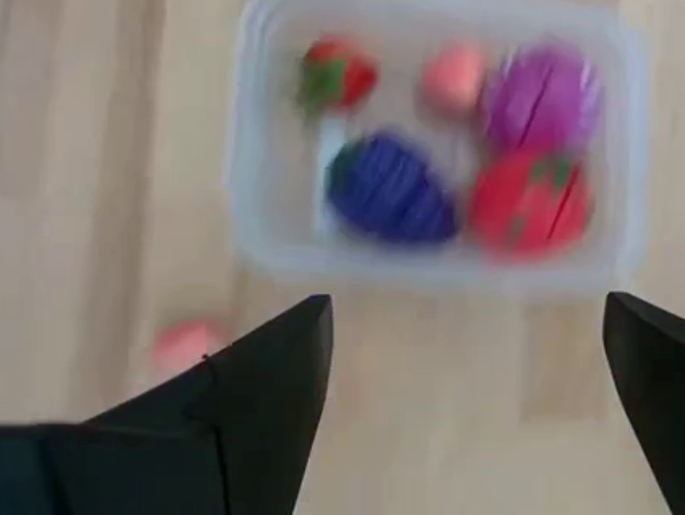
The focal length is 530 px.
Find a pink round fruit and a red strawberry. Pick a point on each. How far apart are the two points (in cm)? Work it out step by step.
Pink round fruit: at (541, 93), depth ≈ 22.7 cm
Red strawberry: at (340, 70), depth ≈ 23.1 cm
Difference across the image ≈ 8.8 cm
Depth difference = 23.1 − 22.7 = 0.4 cm
Distance = √(difference across the image² + depth difference²) = √(8.8² + 0.4²) = 8.8 cm
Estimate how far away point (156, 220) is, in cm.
24.7
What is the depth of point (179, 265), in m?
0.247
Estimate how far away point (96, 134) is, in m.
0.246
